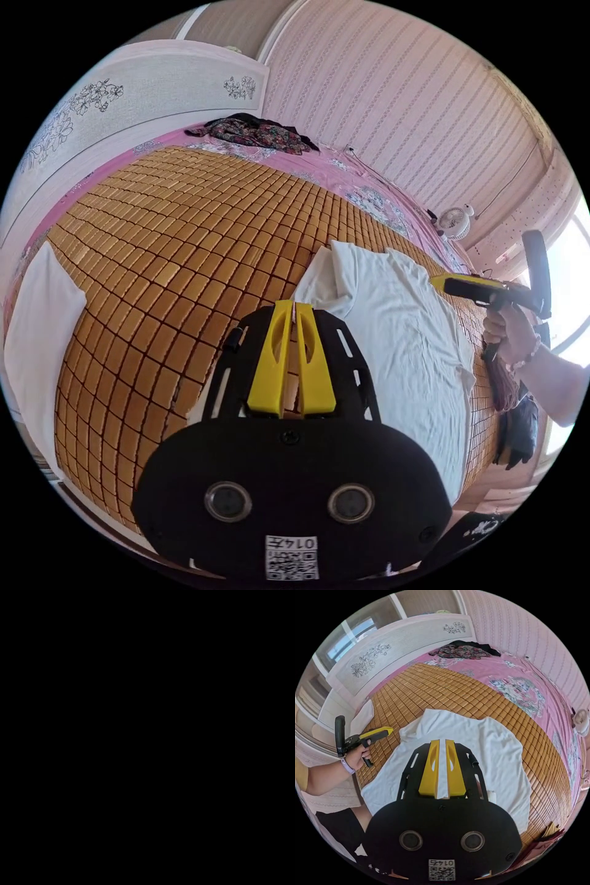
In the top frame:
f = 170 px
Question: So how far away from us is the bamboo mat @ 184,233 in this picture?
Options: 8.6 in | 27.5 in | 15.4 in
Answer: 8.6 in

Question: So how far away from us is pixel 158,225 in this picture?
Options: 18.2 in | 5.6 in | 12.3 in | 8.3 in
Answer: 8.3 in

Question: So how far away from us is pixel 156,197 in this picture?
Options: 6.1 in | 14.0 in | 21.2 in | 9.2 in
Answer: 9.2 in

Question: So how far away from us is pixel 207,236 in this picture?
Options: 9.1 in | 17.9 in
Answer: 9.1 in

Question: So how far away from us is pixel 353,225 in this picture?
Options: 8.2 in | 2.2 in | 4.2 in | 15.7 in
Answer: 15.7 in

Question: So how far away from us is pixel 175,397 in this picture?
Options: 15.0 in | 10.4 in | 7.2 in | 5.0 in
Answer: 5.0 in

